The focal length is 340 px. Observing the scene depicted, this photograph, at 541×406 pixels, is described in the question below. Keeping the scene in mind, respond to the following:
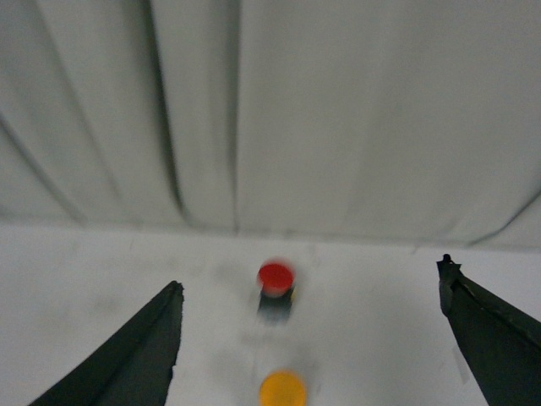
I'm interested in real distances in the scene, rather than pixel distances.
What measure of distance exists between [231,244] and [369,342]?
196 millimetres

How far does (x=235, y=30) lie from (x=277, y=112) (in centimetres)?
8.0

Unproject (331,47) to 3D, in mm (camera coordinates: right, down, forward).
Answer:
(49, -128, 269)

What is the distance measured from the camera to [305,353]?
1.118ft

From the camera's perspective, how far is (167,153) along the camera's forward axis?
37.2cm

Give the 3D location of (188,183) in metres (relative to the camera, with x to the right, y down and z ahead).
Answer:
(-0.100, -0.029, 0.410)

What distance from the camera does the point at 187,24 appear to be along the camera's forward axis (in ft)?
0.840

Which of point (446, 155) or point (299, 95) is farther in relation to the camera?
point (446, 155)

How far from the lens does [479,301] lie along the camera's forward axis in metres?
0.084

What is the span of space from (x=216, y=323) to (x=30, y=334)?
196mm

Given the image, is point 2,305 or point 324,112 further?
point 2,305

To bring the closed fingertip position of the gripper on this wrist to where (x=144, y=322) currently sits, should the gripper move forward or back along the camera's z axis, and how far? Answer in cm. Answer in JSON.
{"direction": "back", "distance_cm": 2.2}

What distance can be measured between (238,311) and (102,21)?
29.7 cm

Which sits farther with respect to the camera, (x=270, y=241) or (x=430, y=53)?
(x=270, y=241)

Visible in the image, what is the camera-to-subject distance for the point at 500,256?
41.6 cm

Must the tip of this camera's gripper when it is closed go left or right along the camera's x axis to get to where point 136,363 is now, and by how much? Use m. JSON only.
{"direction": "left", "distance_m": 0.036}

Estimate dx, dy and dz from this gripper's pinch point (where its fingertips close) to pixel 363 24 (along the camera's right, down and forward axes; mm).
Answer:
(62, -162, 155)

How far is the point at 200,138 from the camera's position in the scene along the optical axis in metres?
0.353

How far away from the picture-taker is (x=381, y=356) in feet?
1.113

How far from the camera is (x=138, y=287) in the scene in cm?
39.0

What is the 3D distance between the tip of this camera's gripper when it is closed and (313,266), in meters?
0.312

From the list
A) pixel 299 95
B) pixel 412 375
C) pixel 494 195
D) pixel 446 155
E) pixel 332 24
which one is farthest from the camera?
pixel 494 195

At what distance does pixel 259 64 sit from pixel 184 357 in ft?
0.941

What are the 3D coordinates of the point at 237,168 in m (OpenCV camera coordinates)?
(-0.039, -0.044, 0.389)

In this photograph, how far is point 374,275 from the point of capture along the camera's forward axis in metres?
0.399

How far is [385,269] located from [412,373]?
4.59 inches

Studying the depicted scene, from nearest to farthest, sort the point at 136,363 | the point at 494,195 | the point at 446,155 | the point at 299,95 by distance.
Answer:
1. the point at 136,363
2. the point at 299,95
3. the point at 446,155
4. the point at 494,195
